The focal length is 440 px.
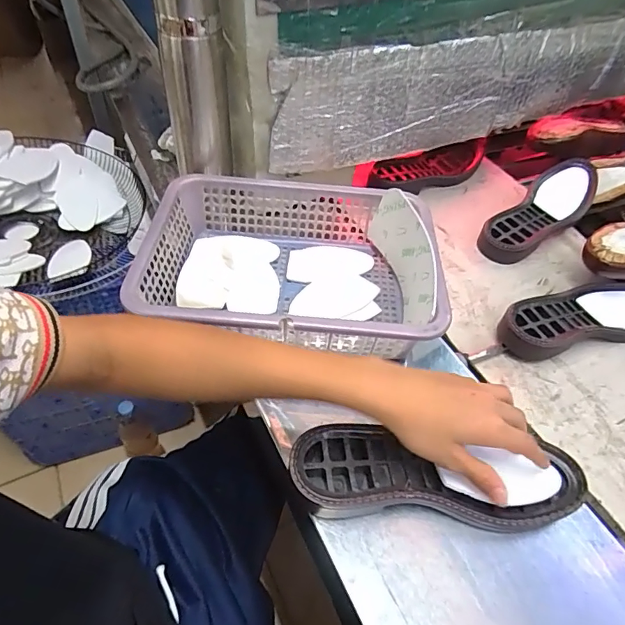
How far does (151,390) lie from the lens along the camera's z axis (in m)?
0.350

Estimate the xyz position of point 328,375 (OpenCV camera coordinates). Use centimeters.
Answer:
(1.2, 5.0, 34.8)

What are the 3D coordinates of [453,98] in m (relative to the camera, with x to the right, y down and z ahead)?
(0.197, -0.300, 0.623)

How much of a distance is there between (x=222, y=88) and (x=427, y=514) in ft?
1.713

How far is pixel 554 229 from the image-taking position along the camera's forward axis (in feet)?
2.168

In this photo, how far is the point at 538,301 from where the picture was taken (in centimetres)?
56.5

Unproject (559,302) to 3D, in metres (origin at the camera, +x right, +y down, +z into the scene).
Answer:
(0.318, -0.013, 0.573)

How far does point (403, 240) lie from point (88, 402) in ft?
2.613

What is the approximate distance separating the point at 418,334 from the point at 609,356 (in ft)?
0.978

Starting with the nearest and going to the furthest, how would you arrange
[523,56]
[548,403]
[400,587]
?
[400,587] < [548,403] < [523,56]

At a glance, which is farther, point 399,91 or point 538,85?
point 538,85

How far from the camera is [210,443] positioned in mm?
568

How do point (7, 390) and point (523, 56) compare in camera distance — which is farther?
point (523, 56)

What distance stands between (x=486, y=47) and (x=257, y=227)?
385 millimetres

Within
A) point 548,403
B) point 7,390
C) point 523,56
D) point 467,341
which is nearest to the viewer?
point 7,390

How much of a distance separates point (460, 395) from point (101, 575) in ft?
0.977

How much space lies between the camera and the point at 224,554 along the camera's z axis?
0.441m

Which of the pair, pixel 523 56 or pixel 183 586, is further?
pixel 523 56

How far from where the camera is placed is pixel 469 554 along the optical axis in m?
0.372

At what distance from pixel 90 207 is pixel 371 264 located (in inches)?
21.84

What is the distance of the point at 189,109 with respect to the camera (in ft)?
1.716

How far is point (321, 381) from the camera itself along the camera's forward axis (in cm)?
34.9

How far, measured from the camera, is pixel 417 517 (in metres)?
0.391
